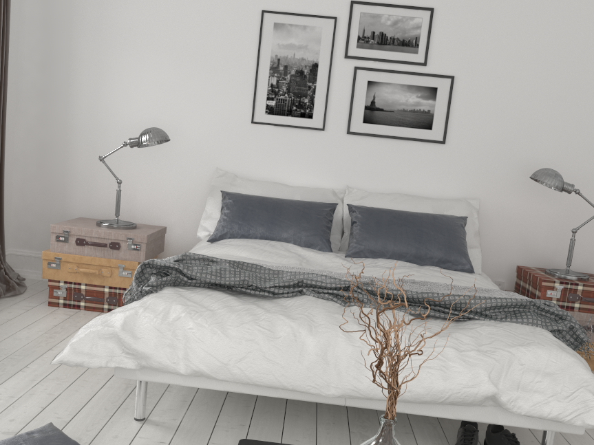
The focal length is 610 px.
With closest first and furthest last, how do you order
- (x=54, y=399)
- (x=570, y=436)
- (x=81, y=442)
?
(x=81, y=442)
(x=54, y=399)
(x=570, y=436)

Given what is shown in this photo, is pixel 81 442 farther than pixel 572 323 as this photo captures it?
No

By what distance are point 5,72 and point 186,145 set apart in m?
1.33

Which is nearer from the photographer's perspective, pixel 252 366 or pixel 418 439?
pixel 252 366

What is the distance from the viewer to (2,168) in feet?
14.1

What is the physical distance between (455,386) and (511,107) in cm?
281

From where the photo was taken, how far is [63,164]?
15.2 ft

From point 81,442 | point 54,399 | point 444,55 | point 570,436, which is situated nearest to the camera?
point 81,442

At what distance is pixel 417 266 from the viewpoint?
3.91m

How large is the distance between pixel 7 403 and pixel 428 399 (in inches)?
68.4

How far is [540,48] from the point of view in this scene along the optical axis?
14.5 feet

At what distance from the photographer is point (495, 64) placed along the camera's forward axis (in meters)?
4.45

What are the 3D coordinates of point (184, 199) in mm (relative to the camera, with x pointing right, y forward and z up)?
(-854, 4630, 172)

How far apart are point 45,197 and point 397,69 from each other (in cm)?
283

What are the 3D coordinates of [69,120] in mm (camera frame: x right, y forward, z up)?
(-1718, 4598, 775)

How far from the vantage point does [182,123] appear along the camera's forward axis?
180 inches

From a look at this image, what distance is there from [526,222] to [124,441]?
11.0 ft

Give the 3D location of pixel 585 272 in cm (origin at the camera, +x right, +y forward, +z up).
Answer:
(214, 458, -37)

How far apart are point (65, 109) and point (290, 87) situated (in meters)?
1.71

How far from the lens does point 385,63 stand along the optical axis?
4471mm

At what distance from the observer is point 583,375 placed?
2328mm

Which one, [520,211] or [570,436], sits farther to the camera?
[520,211]

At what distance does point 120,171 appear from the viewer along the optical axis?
4.62 meters
